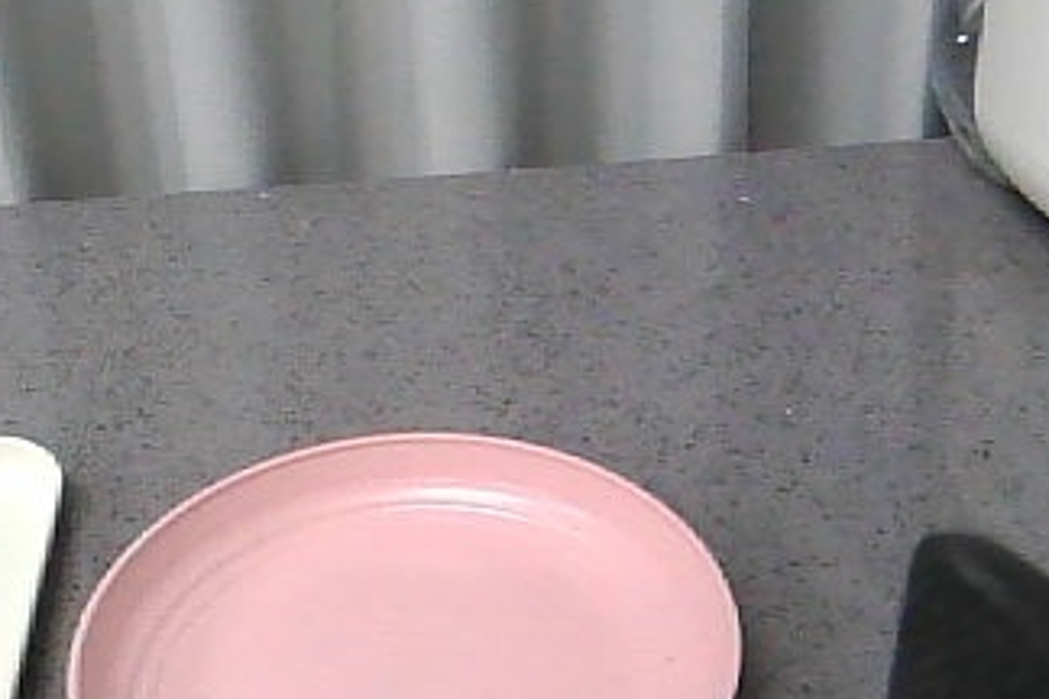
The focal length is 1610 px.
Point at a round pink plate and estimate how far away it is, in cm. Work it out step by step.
Position in the image: (399, 674)
Endpoints: (69, 674), (736, 674)
Apparent size = 736 - 69 = 667 px
Real size ≈ 19.0 cm
Distance from the camera = focal length · real size / apparent size = 1610 · 19.0 / 667 = 45.9 cm
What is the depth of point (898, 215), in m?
0.751
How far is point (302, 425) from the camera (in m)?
0.621
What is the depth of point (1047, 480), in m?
0.566
